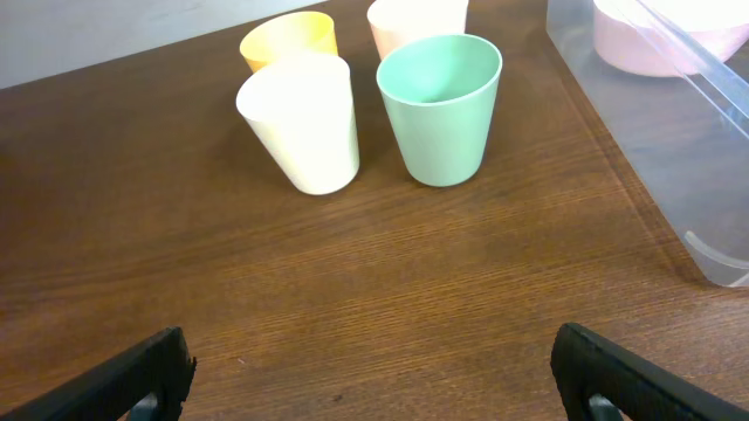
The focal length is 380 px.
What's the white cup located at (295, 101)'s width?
6.7 centimeters
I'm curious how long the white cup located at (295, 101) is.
9.7 centimeters
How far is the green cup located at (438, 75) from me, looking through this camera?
27.2 centimeters
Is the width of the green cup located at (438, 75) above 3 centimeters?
yes
